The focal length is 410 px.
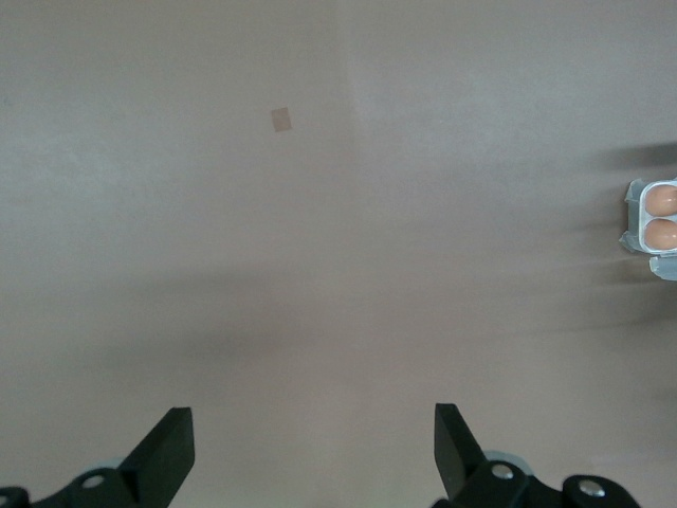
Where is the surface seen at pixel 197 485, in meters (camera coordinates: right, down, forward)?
(-0.232, 0.364, 0.653)

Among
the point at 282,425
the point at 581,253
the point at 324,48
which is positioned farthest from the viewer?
the point at 282,425

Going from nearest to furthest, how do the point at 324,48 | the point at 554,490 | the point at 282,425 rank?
the point at 554,490
the point at 324,48
the point at 282,425

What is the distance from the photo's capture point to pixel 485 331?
611 mm

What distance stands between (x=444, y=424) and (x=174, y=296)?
54.0cm

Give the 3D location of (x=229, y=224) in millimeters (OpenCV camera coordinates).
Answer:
(-161, -48, 584)

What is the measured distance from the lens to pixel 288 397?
0.63m

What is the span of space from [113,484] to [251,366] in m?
0.53

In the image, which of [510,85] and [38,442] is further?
[38,442]

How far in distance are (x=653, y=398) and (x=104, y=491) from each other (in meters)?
0.77

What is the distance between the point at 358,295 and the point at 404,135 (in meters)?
0.23

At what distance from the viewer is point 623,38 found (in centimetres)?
54.4

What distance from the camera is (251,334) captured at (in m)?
0.61

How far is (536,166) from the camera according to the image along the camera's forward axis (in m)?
0.57

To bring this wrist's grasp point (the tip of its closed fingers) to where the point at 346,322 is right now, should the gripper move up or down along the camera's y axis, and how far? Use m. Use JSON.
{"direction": "down", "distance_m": 0.032}

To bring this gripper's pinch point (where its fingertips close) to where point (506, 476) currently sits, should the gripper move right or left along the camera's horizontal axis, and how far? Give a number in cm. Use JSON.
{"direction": "right", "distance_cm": 5.3}

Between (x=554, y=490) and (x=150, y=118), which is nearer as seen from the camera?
(x=554, y=490)

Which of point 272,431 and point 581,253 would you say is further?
point 272,431

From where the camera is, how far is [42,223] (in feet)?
1.92

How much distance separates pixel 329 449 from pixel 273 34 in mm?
611

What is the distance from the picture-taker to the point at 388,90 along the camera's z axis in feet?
1.82

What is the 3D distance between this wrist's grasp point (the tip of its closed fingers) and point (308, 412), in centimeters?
50.1

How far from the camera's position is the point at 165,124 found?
1.843 ft

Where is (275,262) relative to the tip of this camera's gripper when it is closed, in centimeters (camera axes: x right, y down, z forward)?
(-8.5, -5.6, 42.9)

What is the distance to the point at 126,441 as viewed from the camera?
0.64m

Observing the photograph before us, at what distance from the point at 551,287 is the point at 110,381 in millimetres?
680

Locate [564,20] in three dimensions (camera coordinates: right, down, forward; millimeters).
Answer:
(296, -316, 540)
